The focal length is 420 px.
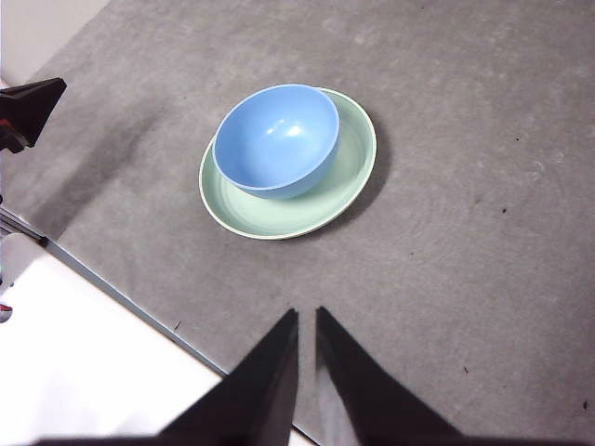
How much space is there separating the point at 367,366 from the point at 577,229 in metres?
0.349

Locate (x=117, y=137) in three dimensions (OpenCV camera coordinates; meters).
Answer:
(-0.257, -0.116, 0.579)

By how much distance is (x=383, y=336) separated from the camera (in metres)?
0.359

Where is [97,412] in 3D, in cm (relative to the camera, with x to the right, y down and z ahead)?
(-19.4, 17.8, 39.4)

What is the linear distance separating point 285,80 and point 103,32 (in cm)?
39.2

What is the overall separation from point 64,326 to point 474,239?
426 millimetres

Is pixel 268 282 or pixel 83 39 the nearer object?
pixel 268 282

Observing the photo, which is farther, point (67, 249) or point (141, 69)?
point (141, 69)

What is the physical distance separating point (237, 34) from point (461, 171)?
15.63 inches

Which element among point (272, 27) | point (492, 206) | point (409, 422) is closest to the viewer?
point (409, 422)

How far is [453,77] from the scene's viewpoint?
472 millimetres

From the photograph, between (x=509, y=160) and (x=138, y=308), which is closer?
(x=509, y=160)

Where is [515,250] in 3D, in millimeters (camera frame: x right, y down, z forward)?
(181, 25, 363)

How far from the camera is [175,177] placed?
516 mm

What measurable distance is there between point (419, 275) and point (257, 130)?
240 millimetres

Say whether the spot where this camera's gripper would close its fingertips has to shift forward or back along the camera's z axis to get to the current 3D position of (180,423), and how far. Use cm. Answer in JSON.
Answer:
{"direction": "back", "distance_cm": 5.3}

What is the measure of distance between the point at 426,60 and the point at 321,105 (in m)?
0.153

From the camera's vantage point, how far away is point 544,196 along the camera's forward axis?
0.379 m

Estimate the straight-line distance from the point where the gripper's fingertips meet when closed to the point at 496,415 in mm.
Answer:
260

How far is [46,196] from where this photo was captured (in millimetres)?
559

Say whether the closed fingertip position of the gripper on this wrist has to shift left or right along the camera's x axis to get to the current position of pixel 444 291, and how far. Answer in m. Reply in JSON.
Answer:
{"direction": "right", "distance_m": 0.120}

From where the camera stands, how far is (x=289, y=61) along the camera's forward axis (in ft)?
1.839

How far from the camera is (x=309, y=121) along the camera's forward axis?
0.462m

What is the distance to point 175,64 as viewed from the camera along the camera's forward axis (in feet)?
2.050

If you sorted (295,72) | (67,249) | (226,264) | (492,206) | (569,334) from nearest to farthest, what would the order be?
(569,334) → (492,206) → (226,264) → (67,249) → (295,72)

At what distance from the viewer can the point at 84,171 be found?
0.564 metres

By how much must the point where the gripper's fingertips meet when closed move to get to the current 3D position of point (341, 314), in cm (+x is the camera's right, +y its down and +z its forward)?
(3.2, 5.4, 25.4)
